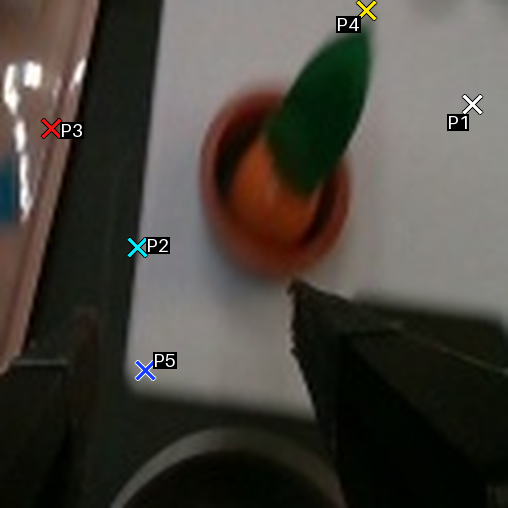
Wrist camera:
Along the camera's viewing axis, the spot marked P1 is thirty-one centimetres out.
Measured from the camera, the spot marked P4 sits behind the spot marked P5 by five centimetres.
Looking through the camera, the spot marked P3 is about twenty-eight centimetres away.
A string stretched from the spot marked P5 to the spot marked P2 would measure four centimetres.
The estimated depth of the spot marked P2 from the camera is twenty-eight centimetres.
